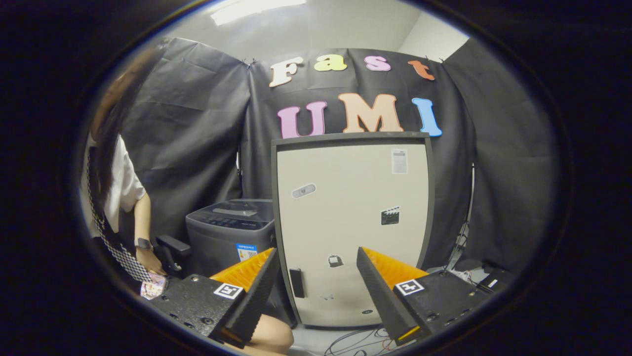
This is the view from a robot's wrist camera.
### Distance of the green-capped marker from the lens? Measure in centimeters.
I don't see the green-capped marker anywhere in the frame.

### Need depth of the spot at (x=232, y=138) from the camera. Measure in centimeters.
The spot at (x=232, y=138) sits about 79.9 cm away.

### Give me the depth of the spot at (x=325, y=64). Measure in centimeters.
The depth is 78.6 cm.

### Locate the beige cabinet and estimate the distance from the camera (centimeters).
(x=353, y=227), 28.6 cm

